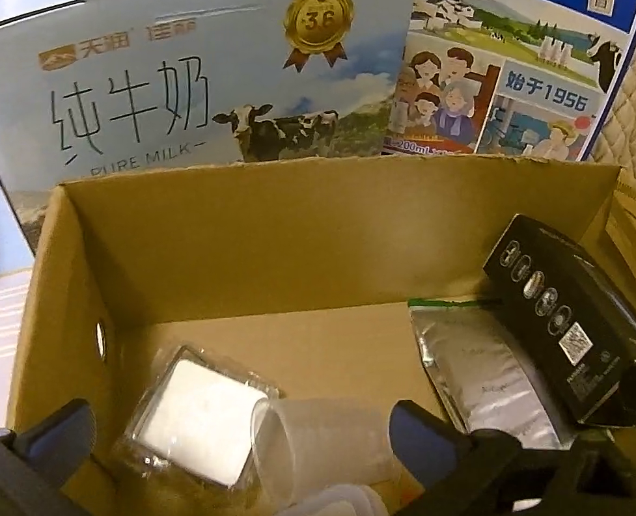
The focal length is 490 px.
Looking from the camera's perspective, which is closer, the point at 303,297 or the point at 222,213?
the point at 222,213

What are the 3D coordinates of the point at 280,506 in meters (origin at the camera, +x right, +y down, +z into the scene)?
(-0.016, 0.124, 0.220)

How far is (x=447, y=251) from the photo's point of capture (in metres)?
0.297

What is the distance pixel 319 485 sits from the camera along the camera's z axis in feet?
0.682

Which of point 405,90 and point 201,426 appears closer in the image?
point 201,426

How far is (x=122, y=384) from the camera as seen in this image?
26.9 centimetres

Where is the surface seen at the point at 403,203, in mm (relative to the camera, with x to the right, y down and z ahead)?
(46, -29, 256)

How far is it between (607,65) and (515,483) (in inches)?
14.34

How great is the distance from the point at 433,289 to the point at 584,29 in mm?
237

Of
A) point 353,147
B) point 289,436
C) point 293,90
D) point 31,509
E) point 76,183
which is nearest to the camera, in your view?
point 31,509

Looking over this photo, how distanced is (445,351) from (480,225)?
3.13 inches

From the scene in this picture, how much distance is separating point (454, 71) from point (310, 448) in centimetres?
30.2

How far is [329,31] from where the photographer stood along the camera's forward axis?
10.57 inches

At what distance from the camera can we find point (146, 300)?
0.278m

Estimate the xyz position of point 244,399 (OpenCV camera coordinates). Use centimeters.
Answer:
(-3.7, 7.4, 24.3)

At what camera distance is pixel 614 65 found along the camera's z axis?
1.039 ft

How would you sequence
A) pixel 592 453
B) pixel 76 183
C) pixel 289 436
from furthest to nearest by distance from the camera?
1. pixel 289 436
2. pixel 76 183
3. pixel 592 453

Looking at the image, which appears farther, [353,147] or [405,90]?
[405,90]

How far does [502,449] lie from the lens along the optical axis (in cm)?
9.0

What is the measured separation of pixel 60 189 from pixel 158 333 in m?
0.128

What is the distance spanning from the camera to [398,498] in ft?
0.769

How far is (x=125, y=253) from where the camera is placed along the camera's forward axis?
0.794 feet

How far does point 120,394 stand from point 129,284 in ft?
0.221
